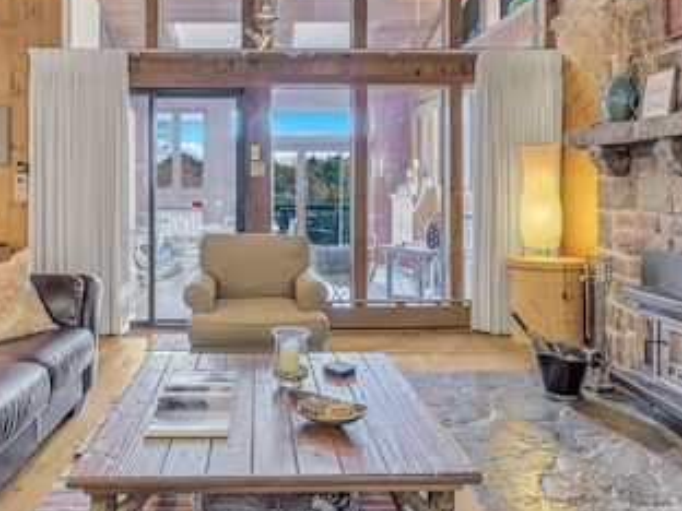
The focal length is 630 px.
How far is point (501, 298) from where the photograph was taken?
5245 mm

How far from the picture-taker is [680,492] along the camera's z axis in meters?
2.75

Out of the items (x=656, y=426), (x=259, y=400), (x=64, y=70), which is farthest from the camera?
(x=64, y=70)

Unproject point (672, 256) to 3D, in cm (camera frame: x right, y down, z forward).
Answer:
(166, -2, 347)

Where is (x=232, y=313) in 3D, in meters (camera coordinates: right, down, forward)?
(-0.63, 0.32, 3.62)

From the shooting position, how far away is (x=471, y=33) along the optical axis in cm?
530

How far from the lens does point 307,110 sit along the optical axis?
521 centimetres

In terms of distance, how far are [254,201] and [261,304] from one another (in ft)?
5.05

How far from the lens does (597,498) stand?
2.67 m

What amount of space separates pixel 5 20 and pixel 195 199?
216cm

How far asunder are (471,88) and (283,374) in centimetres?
359

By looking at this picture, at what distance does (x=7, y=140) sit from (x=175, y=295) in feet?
6.28

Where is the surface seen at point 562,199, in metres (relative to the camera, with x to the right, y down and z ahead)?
(1.69, -0.46, 5.16)

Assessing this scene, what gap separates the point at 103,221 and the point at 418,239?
103 inches

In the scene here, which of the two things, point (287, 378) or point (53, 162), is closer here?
point (287, 378)

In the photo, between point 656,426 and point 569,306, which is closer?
point 656,426

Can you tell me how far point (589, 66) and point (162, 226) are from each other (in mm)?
3446

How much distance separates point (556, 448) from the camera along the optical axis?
312 cm

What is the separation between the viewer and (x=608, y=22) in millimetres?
3942

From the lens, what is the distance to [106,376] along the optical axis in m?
3.93

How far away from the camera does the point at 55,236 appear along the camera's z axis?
4.83 m

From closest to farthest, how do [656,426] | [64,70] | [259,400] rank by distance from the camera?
[259,400] → [656,426] → [64,70]

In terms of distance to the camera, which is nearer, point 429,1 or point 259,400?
point 259,400
